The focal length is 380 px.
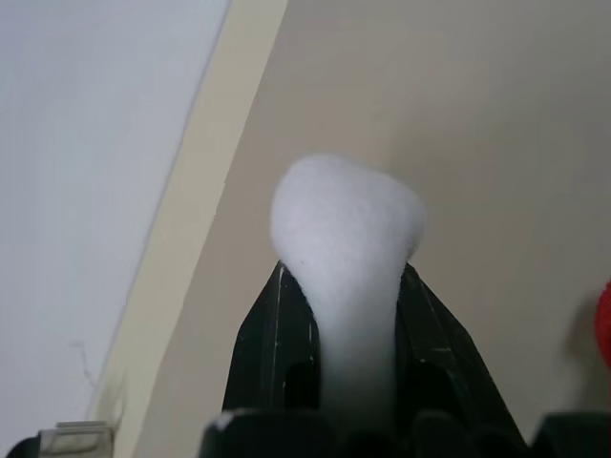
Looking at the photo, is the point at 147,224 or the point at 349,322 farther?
the point at 147,224

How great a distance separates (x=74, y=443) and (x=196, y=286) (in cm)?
21.4

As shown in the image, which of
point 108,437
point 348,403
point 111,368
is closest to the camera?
point 348,403

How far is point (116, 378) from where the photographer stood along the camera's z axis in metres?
0.459

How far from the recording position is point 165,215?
1.640 ft

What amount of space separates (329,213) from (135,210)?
0.509m

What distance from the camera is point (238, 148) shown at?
35.8 centimetres

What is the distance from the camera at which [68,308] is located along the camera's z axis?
1.637ft

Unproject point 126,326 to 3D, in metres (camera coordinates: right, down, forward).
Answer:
(-0.236, 0.125, 0.492)

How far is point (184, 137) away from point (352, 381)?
52.6cm

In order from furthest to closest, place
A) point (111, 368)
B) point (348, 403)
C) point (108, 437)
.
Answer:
point (111, 368)
point (108, 437)
point (348, 403)

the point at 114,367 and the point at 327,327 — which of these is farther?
the point at 114,367

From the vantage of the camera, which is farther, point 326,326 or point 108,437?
point 108,437

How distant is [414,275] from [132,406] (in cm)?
42.2

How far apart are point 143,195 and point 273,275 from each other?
1.649ft

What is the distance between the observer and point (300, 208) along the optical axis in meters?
0.071

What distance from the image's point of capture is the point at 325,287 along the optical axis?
0.064 m

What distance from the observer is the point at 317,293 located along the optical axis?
0.064m

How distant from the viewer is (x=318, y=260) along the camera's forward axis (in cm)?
6.6

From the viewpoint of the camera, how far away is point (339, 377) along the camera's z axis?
0.061m

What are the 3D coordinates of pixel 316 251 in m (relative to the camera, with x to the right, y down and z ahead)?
(0.002, 0.003, 0.066)

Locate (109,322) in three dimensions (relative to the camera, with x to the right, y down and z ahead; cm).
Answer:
(-27.7, 12.7, 52.6)

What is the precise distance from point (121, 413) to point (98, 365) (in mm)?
149
